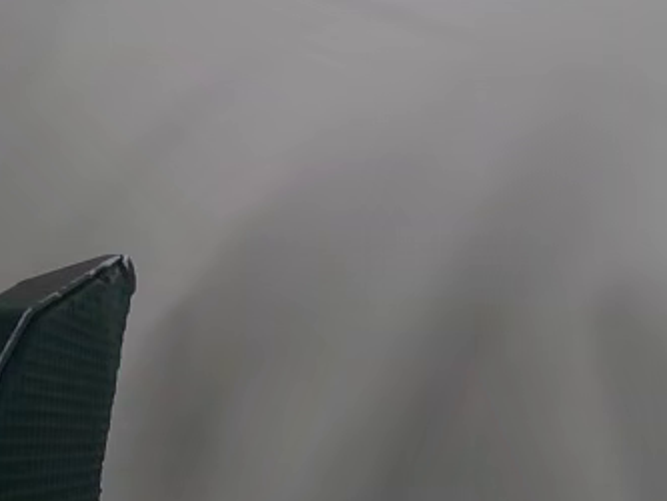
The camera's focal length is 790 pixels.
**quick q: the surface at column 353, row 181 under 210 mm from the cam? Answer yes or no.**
Yes

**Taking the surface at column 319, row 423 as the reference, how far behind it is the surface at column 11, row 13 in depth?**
~57 mm

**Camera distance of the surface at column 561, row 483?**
~108 mm

